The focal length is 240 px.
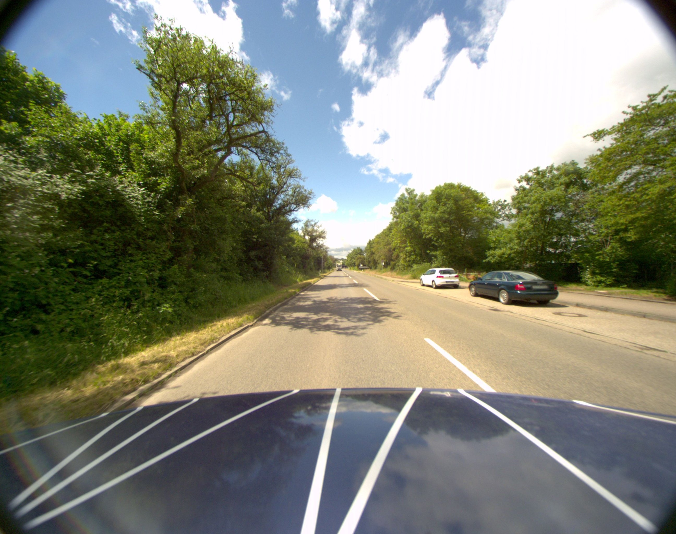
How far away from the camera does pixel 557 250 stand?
2291 centimetres

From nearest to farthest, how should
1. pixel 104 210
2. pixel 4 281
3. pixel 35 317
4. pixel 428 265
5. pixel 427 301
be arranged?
pixel 4 281, pixel 35 317, pixel 104 210, pixel 427 301, pixel 428 265

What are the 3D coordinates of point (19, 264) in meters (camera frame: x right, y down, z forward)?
(-5.88, -0.09, 4.37)

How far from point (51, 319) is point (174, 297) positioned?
303cm

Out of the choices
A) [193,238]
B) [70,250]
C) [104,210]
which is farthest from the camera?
[193,238]

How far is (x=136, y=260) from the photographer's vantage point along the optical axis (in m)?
6.95

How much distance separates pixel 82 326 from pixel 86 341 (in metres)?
0.39

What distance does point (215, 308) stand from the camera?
31.4ft

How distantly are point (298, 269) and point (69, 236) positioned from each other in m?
27.8

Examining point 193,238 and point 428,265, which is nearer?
point 193,238

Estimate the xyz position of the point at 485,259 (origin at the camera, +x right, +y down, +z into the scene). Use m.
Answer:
(17.64, -1.18, 28.67)

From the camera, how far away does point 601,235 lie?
19280 millimetres

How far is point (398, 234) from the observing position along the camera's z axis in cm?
3643

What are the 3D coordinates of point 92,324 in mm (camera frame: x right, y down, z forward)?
(-5289, 1176, 5097)

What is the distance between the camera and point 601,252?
17.6 m

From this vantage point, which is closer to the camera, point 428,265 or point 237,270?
point 237,270

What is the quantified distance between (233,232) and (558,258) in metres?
27.6

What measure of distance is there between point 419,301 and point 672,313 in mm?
7628

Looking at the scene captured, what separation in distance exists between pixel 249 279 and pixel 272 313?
8.70 meters

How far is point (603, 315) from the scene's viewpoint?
8056mm

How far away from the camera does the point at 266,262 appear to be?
60.7 feet

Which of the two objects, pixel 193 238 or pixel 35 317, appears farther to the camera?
pixel 193 238

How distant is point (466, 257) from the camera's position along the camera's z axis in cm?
2723
